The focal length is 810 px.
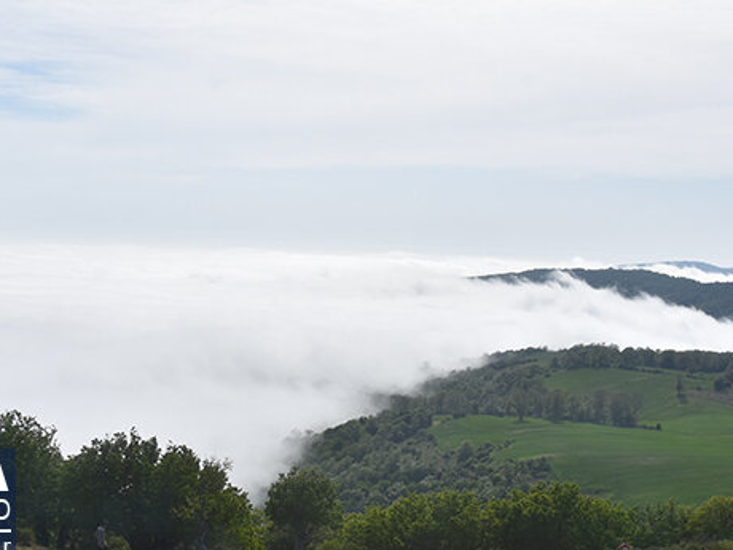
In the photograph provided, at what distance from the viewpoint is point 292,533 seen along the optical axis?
3022 inches

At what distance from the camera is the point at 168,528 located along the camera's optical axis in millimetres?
63036

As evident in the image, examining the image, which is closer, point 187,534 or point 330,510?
point 187,534

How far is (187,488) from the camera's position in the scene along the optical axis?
56.8 m

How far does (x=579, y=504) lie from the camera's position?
243 ft

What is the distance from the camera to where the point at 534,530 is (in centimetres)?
7054

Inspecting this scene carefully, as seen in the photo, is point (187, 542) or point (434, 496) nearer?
point (187, 542)

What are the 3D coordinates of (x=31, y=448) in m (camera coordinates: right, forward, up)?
(-29.54, 71.32, -15.30)

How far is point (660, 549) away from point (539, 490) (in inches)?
1029

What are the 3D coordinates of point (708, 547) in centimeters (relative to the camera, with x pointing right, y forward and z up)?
(2070, 4962, -1651)

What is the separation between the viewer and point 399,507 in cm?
7515

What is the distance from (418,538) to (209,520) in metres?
20.2

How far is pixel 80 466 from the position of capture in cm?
6584

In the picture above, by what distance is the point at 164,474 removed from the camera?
2527 inches

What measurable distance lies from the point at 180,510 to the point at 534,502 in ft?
102

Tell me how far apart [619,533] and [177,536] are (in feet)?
134

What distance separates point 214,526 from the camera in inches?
2296

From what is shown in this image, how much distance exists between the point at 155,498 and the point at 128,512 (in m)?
2.36

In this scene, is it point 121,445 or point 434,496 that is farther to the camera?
point 434,496

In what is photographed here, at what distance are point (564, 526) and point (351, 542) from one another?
18607mm

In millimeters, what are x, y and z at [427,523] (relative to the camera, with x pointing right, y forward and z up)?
(5290, 70426, -21471)
